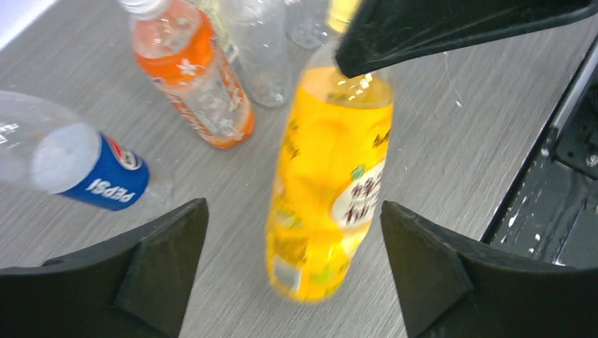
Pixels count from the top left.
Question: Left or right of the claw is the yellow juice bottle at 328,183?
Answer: right

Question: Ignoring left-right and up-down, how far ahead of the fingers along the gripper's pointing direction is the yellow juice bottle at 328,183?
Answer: 19 millimeters

